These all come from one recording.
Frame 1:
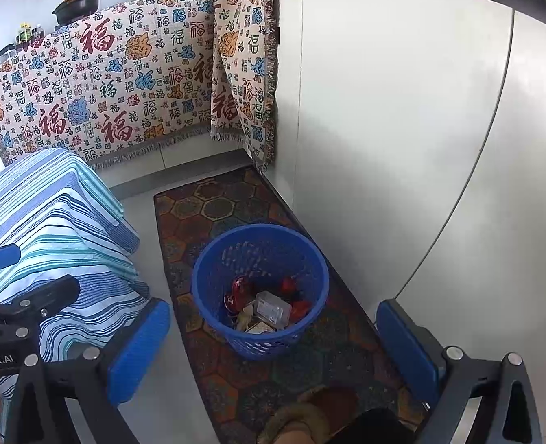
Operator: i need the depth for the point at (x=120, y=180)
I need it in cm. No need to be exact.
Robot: 88
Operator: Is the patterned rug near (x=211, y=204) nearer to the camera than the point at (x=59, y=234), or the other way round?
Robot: point at (x=59, y=234)
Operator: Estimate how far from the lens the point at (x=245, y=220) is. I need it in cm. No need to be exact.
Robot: 87
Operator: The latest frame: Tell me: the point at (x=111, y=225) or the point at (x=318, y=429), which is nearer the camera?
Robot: point at (x=318, y=429)
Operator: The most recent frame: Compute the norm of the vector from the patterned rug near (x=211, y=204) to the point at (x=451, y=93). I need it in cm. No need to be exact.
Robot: 85
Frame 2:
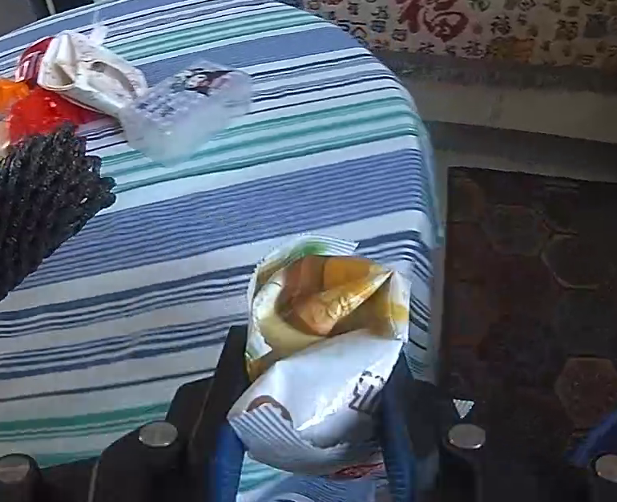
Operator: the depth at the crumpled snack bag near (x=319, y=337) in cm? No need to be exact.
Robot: 11
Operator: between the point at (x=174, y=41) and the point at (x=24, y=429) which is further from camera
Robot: point at (x=174, y=41)
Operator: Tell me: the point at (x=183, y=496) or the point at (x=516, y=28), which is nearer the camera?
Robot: point at (x=183, y=496)
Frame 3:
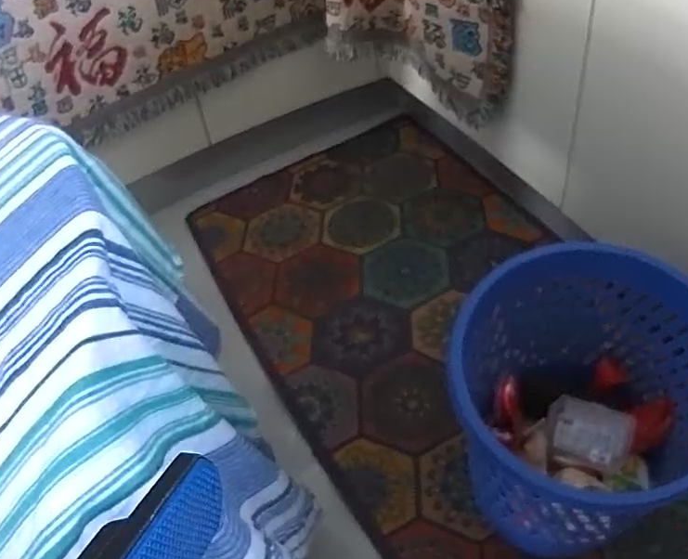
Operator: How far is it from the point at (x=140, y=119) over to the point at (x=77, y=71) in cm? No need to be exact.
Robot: 13
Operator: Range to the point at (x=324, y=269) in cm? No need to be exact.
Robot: 81
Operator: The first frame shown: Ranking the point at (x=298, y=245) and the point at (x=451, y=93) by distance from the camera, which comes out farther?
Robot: point at (x=298, y=245)
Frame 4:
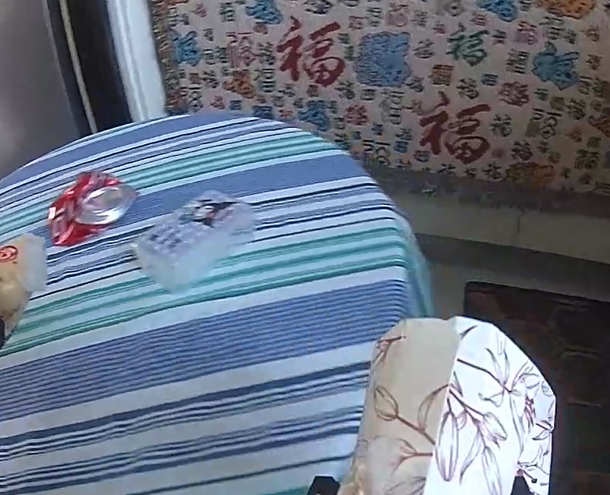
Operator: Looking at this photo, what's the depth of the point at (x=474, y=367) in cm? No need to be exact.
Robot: 10
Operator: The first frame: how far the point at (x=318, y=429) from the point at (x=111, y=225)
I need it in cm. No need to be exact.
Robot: 62
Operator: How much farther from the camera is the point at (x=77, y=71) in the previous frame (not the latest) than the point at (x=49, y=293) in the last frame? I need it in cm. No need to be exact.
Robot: 30
